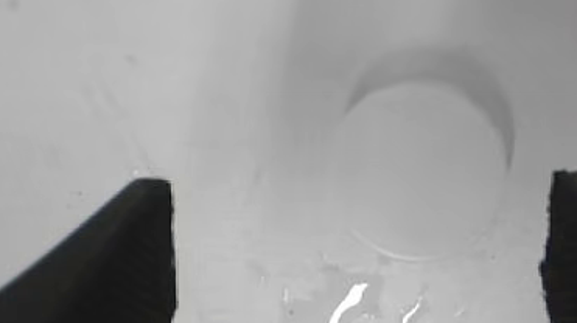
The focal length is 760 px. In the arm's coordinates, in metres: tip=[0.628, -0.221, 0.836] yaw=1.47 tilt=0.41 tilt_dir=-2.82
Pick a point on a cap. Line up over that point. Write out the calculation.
Cap: at (423, 170)
Going straight down, the gripper lands at: (397, 175)
Error right in the image ≈ 0.007 m
Error up in the image ≈ 0.002 m
Image right, in the arm's axes = (cos(yaw), sin(yaw)) = (cos(1.47), sin(1.47)) = (0.101, 0.995)
Image up, in the arm's axes = (-sin(yaw), cos(yaw)) = (-0.995, 0.101)
Move = error right × image right + error up × image up = 0.007 × (0.101, 0.995) + 0.002 × (-0.995, 0.101) = (-0.001, 0.007) m
New position = tip + move = (0.628, -0.221) + (-0.001, 0.007) = (0.627, -0.214) m
Length of the move = √((-0.001)² + 0.007²) = 0.007 m
Lined up to begin with (within 0.02 m)? 0.007 < 0.02, so yes
